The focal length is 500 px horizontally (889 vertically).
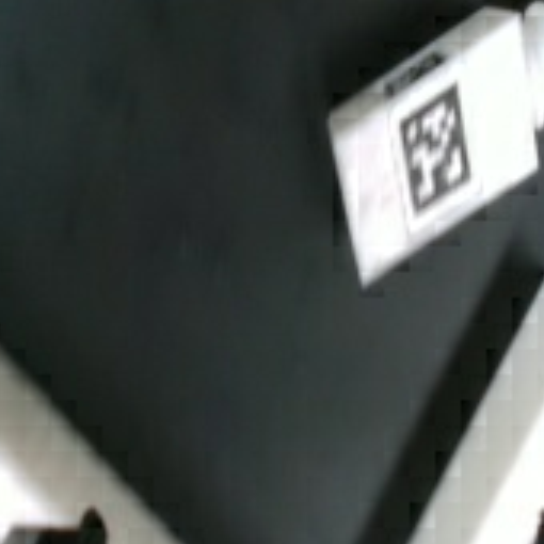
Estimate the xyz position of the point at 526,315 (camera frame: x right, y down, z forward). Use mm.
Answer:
(107, 10, 210)

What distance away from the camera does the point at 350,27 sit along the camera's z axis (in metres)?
0.192

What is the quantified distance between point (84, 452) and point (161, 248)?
6.2 cm

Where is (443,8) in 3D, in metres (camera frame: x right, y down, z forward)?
(0.065, -0.056, 0.190)

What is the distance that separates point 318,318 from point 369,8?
0.072m

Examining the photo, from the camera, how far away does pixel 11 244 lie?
0.684ft

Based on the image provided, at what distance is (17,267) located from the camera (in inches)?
8.27

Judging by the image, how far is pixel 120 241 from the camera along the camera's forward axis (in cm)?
20.8

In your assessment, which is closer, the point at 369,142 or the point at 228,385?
the point at 369,142

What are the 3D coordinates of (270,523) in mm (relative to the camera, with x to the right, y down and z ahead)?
(-1, 64, 228)

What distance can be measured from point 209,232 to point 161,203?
0.066ft

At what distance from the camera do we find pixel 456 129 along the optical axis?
0.550 feet

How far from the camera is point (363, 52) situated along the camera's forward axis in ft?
0.635

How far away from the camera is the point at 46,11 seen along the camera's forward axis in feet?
0.634

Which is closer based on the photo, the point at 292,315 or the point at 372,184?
the point at 372,184

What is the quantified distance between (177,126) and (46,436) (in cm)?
9.1

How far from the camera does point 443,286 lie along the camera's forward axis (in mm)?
208

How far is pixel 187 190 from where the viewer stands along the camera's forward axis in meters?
0.204

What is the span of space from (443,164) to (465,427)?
81 millimetres

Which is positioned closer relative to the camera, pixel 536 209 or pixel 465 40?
pixel 465 40

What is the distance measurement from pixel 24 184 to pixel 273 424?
115 mm
